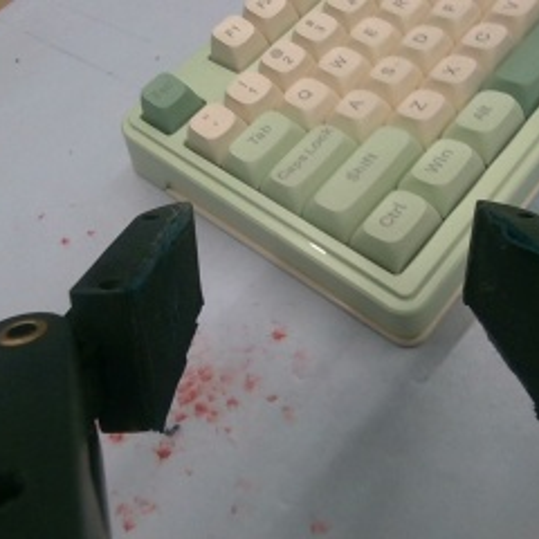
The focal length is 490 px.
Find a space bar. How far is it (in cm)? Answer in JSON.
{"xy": [531, 72], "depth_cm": 15.5}
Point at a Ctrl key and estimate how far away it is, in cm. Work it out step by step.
Pixel: (169, 99)
Opposite edges: (150, 122), (184, 83)
Apparent size = √((184 - 150)² + (122 - 83)²) = 52 px
Real size ≈ 1.9 cm
Depth = focal length × real size / apparent size = 490 × 1.9 / 52 = 17.9 cm
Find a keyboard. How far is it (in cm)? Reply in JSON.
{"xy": [358, 115], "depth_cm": 16.0}
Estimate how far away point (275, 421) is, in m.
0.146
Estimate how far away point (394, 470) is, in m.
0.132
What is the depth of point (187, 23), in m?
0.274
